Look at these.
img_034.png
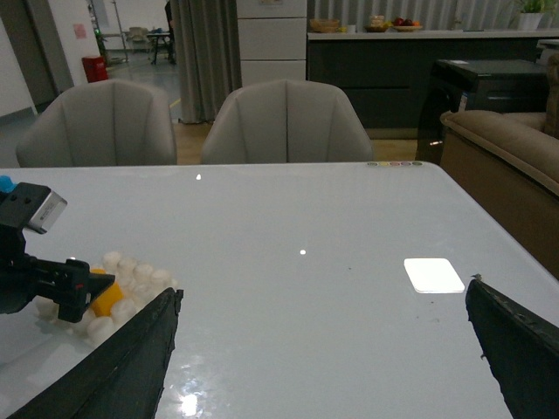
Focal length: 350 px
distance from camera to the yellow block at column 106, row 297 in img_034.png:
41.5 cm.
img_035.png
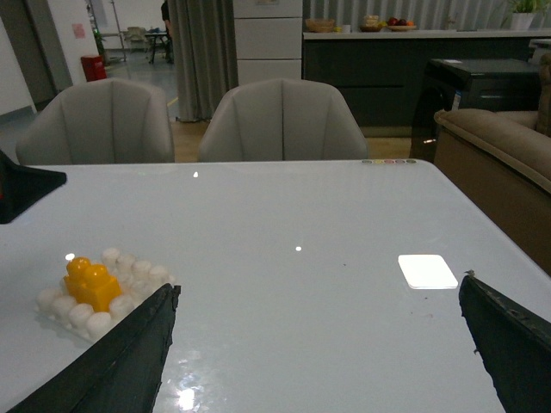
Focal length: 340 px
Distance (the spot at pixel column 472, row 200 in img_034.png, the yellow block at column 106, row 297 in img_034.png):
68.0 cm.
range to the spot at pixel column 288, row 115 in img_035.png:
97.0 cm.
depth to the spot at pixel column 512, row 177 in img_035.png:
105.0 cm.
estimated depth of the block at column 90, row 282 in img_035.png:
41.0 cm.
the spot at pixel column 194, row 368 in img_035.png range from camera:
37.2 cm.
